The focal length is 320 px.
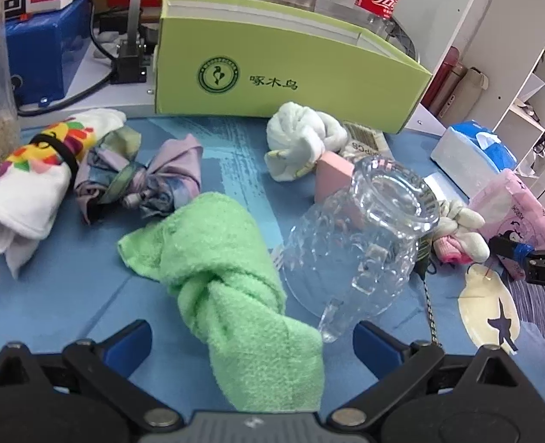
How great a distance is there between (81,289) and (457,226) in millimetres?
291

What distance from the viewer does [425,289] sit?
21.9 cm

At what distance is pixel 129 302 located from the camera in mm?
159

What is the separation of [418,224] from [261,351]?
0.097 metres

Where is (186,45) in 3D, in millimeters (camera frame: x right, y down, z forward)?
(-63, -136, 213)

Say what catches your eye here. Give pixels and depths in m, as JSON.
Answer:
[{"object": "towel", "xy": [229, 291], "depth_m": 0.125}]

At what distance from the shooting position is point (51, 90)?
229mm

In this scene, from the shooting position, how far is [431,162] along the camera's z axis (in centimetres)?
37.8

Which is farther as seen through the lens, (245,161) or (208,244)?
(245,161)

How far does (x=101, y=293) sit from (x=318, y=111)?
0.813 ft

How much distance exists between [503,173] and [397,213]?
213 millimetres

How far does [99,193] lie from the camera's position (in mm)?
167

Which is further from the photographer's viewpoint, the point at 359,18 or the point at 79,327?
the point at 359,18

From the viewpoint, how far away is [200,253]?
134mm

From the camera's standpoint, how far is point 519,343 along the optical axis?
221 mm

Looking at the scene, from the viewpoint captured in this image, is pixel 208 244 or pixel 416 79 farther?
pixel 416 79

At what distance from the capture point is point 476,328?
21.6 cm

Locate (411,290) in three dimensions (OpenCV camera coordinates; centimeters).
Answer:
(10.5, 5.0, 22.1)
